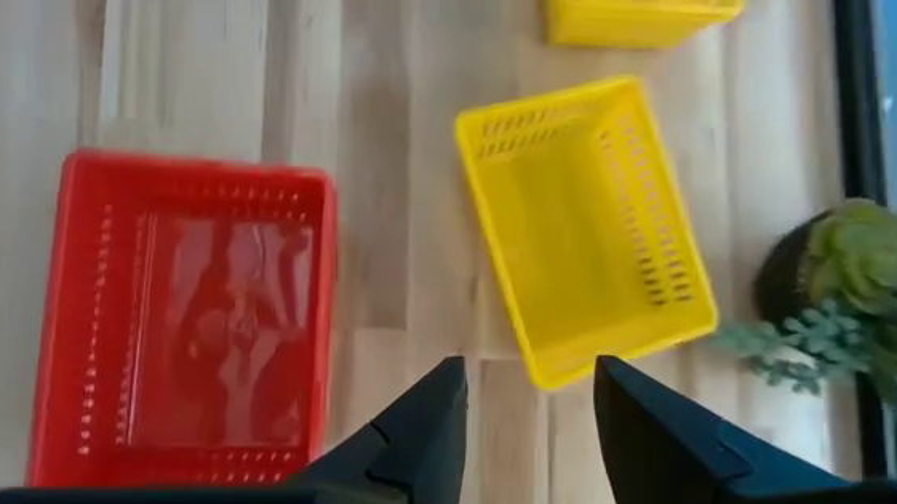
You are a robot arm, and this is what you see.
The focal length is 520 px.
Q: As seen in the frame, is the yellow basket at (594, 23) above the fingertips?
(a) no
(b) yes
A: b
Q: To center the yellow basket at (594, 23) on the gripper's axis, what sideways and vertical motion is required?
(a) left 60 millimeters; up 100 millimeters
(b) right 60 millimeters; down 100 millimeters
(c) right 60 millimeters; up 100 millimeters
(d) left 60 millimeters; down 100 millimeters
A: c
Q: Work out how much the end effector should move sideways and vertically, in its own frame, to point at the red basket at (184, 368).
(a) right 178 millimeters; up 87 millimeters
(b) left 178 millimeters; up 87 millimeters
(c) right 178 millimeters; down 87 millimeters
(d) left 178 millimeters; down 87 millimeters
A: d
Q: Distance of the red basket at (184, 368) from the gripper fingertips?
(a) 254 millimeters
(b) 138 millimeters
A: a
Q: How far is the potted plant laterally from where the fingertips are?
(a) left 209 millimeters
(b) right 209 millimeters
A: b
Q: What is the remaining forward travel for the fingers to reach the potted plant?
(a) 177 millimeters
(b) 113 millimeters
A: a
